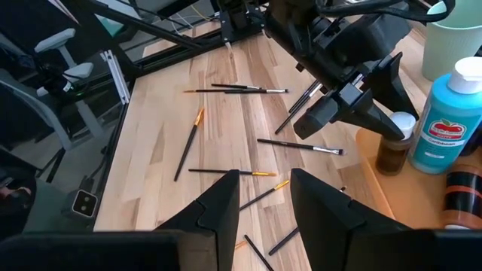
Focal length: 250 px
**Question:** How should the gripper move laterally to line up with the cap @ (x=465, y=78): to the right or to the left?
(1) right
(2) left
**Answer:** 1

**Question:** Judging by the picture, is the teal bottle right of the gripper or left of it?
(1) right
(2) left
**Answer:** 1

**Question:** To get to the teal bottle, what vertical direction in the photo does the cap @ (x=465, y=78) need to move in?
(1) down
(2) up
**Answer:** 1

